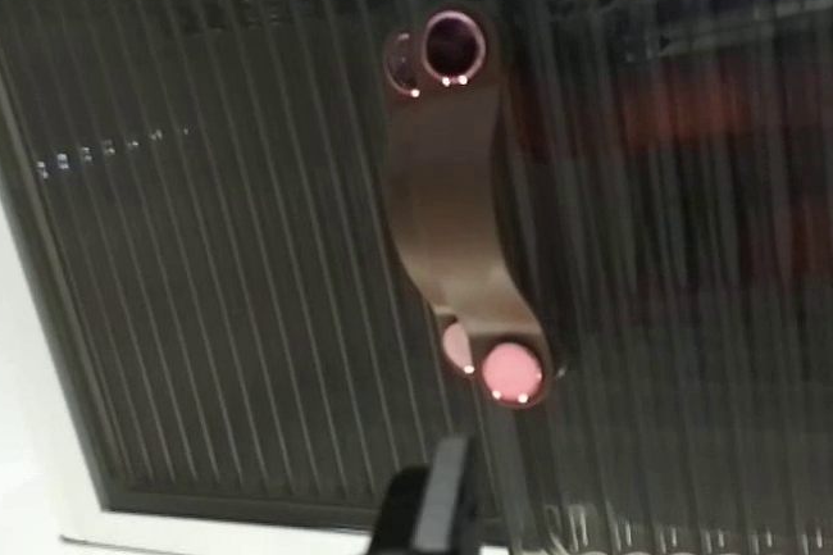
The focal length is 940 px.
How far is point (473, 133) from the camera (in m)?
0.235
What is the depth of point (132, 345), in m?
0.328
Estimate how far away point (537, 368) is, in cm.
25.4
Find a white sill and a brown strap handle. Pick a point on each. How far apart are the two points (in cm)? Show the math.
White sill: pixel (249, 545), depth ≈ 33.4 cm
Brown strap handle: pixel (446, 205), depth ≈ 24.0 cm
Offset across the image ≈ 13.3 cm
Depth offset = 33.4 - 24.0 = 9.4 cm
Total distance = √(offset across the image² + depth offset²) = √(13.3² + 9.4²) = 16.3 cm
